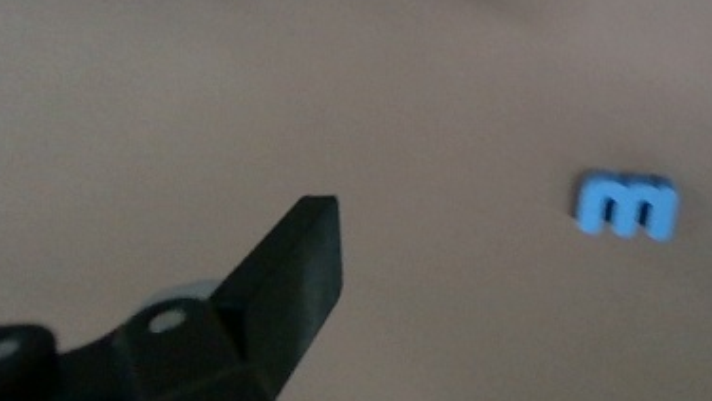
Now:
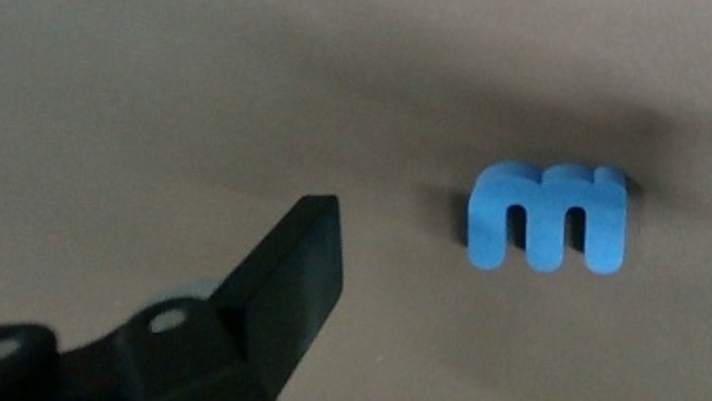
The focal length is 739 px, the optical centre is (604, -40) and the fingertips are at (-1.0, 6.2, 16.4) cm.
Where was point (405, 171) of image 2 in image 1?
[543, 172]
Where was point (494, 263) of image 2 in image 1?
[594, 230]
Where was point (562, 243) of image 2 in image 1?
[635, 221]
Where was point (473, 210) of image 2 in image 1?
[583, 198]
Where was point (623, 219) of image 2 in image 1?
[673, 210]
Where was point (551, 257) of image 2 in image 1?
[628, 229]
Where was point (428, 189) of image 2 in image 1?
[556, 182]
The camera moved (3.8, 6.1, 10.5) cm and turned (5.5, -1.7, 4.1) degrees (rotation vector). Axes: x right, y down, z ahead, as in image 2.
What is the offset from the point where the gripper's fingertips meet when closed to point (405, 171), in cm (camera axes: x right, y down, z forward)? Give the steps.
Match in image 1: (543, 172)
Lens distortion: small
Without the rotation = (543, 172) rotated by (-5.5, 1.7, -4.1) degrees = (582, 254)
Disparity in x = 582 - 405 = 177 px
Pixels from centre = 582 - 604 = -22 px
Depth = (focal length · move right - pixels from centre · move ahead) / disparity = (739 · 3.8 - (-22) · 10.5) / 177 = (2808.2 - (-231)) / 177 = 3039.2 / 177 = 17.2 cm
Right of the camera = (x - centre x) · depth / focal length = (405 - 604) · 17.2 / 739 = -4.6 cm
Down from the camera = (y - centre y) · depth / focal length = (171 - (-40)) · 17.2 / 739 = 4.9 cm
Offset = (right, down, depth) - fingertips = (-4.6, 4.9, 17.2) - (-1.0, 6.2, 16.4) = (-3.6, -1.3, 0.8) cm
Between the fingers? maybe
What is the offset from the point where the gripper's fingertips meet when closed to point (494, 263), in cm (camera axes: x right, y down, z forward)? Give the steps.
Match in image 1: (594, 230)
Lens distortion: small
Without the rotation = (594, 230) rotated by (-5.5, 1.7, -4.1) degrees = (639, 313)
Disparity in x = 639 - 494 = 145 px
Pixels from centre = 639 - 604 = 35 px
Depth = (focal length · move right - pixels from centre · move ahead) / disparity = (739 · 3.8 - 35 · 10.5) / 145 = (2808.2 - 367.5) / 145 = 2440.7 / 145 = 16.8 cm
Right of the camera = (x - centre x) · depth / focal length = (494 - 604) · 16.8 / 739 = -2.5 cm
Down from the camera = (y - centre y) · depth / focal length = (263 - (-40)) · 16.8 / 739 = 6.9 cm
Offset = (right, down, depth) - fingertips = (-2.5, 6.9, 16.8) - (-1.0, 6.2, 16.4) = (-1.5, 0.7, 0.4) cm
Between the fingers? yes
